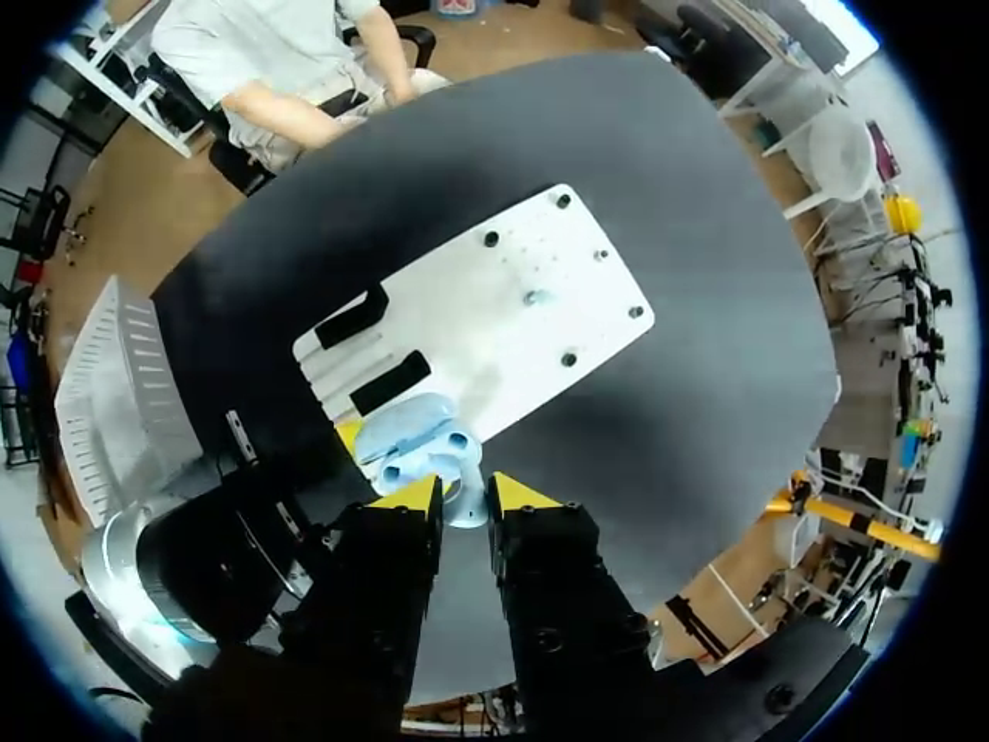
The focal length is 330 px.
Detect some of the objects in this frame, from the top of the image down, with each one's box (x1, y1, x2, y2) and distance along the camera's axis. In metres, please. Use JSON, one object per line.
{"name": "black office chair", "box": [136, 25, 436, 195], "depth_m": 0.424}
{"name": "white plastic board", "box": [294, 186, 654, 442], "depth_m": 0.268}

